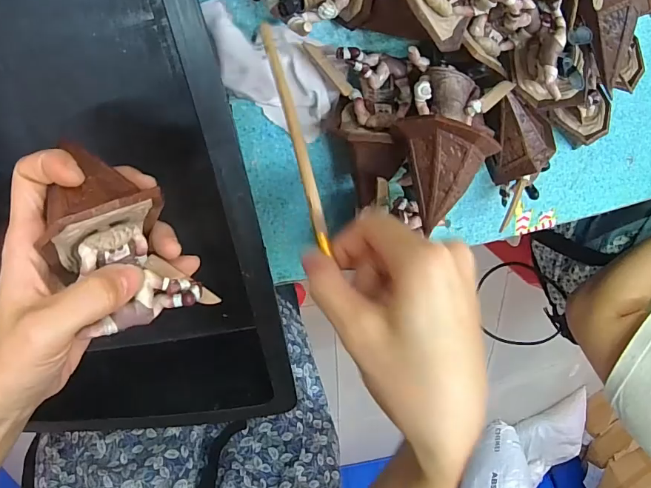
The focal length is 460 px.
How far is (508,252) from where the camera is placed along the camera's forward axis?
2.979ft

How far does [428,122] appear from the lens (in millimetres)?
244

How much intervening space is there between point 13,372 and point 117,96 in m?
0.20

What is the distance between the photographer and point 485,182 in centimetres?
38.2

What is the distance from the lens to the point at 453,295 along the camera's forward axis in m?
0.19

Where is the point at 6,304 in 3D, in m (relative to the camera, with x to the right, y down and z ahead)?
(-0.140, 0.029, 0.167)

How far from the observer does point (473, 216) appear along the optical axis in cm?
39.5

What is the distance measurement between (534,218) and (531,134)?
0.13 m

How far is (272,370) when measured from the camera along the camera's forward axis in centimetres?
31.9

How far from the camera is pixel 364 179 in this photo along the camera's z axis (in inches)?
12.32

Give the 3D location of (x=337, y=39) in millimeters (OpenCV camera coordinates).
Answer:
(16, -139, 296)

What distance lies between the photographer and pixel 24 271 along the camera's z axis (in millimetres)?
173

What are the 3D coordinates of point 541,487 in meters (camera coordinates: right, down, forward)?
(1.068, 1.045, 1.686)

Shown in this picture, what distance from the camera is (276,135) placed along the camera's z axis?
0.33 m
